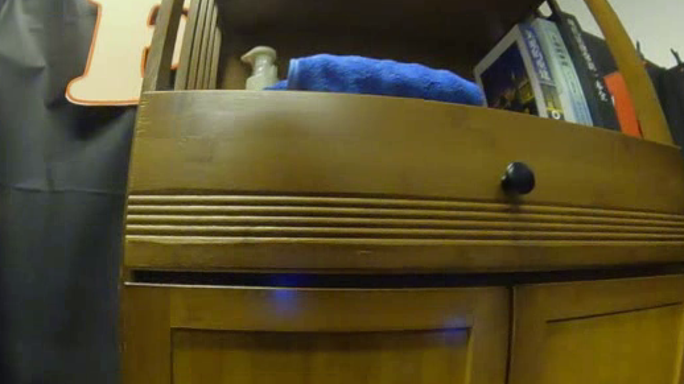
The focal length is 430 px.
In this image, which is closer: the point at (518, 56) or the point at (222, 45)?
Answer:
the point at (518, 56)
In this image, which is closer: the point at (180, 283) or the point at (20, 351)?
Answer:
the point at (180, 283)
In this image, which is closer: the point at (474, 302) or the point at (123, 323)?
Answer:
the point at (123, 323)
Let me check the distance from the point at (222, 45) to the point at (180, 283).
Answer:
59 centimeters
